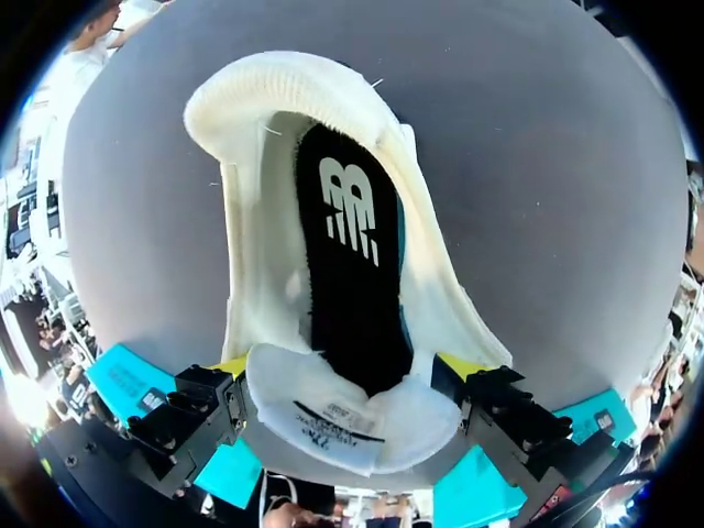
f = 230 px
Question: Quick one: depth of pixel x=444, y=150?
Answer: approx. 13.4 centimeters

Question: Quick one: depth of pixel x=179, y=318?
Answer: approx. 23.0 centimeters

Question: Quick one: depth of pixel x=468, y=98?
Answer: approx. 11.6 centimeters

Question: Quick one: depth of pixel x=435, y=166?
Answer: approx. 13.9 centimeters

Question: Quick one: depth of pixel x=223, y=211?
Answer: approx. 17.2 centimeters

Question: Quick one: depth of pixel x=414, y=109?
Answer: approx. 12.6 centimeters

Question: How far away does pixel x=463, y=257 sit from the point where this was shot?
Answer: approx. 15.8 centimeters

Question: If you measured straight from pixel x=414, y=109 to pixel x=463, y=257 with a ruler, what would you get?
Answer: approx. 11.2 centimeters

